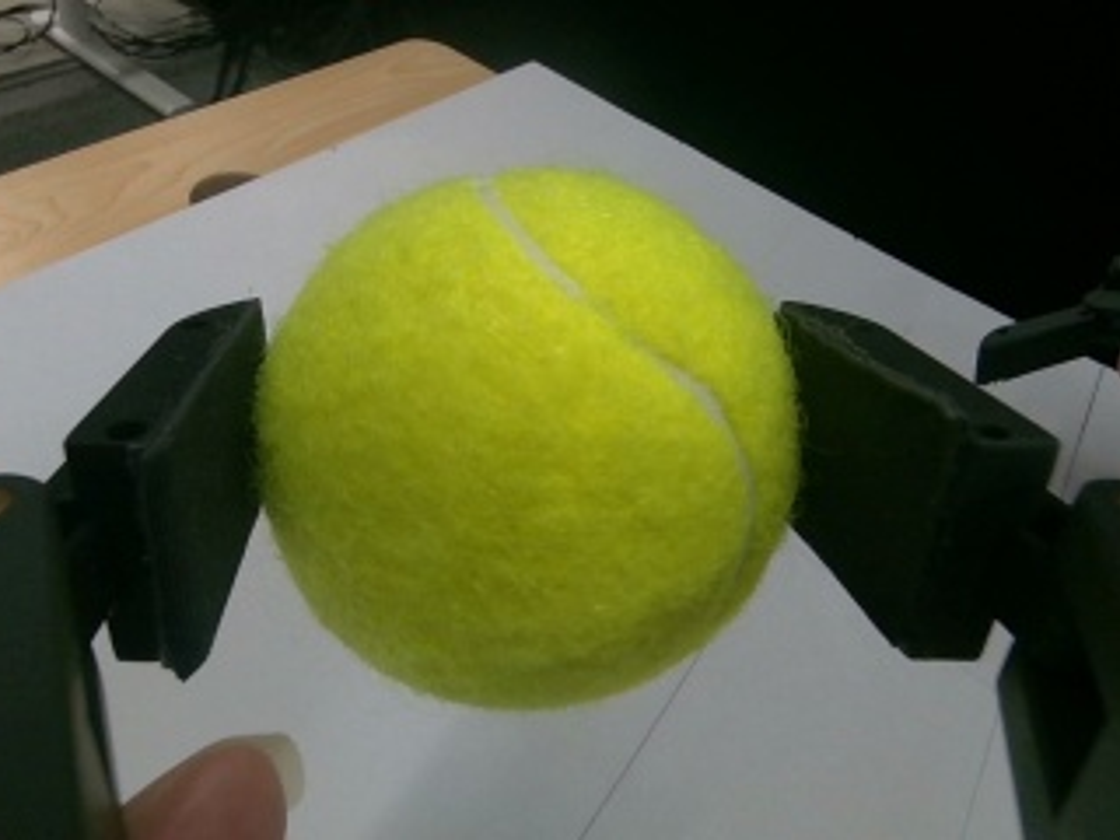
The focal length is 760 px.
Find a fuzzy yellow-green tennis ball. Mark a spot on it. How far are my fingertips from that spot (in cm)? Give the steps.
Where the fingertips would meet: at (501, 386), depth ≈ 10.8 cm
Fuzzy yellow-green tennis ball: at (526, 428), depth ≈ 6.4 cm
Forward = object depth - fingertip depth = 6.4 - 10.8 = -4.4 cm
Right of the fingertips ≈ 0.0 cm
Down from the fingertips ≈ 0.5 cm
Total distance = √(forward² + right² + down²) = √((-4.4)² + 0.0² + 0.5²) = 4.4 cm
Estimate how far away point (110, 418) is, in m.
0.077
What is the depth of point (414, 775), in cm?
21.6
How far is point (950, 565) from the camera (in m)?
0.078
